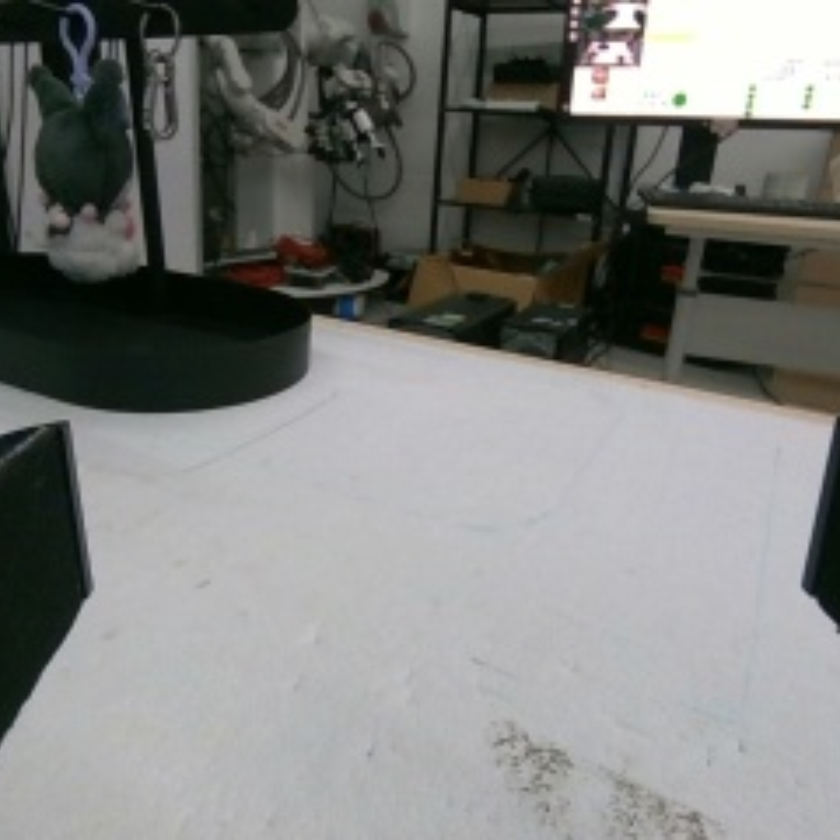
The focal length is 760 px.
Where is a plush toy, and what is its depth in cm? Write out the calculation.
Location: (82, 148)
Edges: (79, 101), (93, 282)
Span in pixels = sqrt((93 - 79)**2 + (282 - 101)**2) = 182 px
Real span ~ 10.7 cm
Distance = focal length * real span / span in pixels = 760 * 10.7 / 182 = 44.7 cm
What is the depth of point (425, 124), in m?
3.274
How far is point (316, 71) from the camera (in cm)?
302.9
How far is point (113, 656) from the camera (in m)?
0.199
